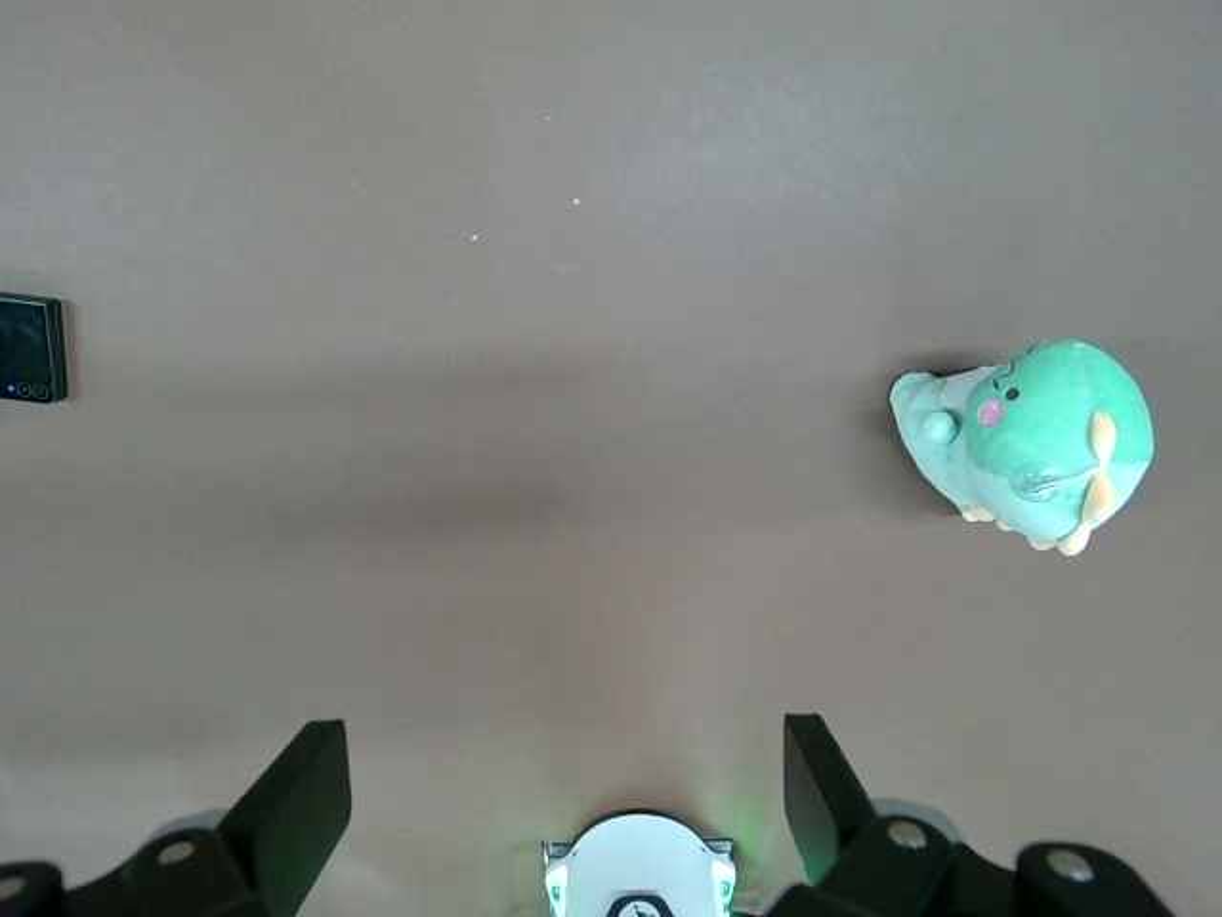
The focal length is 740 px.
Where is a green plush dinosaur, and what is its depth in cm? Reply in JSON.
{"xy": [1032, 440], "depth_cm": 43.2}
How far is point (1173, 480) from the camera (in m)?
0.609
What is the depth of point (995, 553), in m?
0.630
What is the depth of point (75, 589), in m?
0.654
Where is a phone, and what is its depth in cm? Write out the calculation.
Location: (33, 346)
Edges: (34, 297), (34, 402)
Apparent size = 402 − 297 = 105 px
Physical size ≈ 8.4 cm
Depth = focal length × physical size / apparent size = 740 × 8.4 / 105 = 59.2 cm
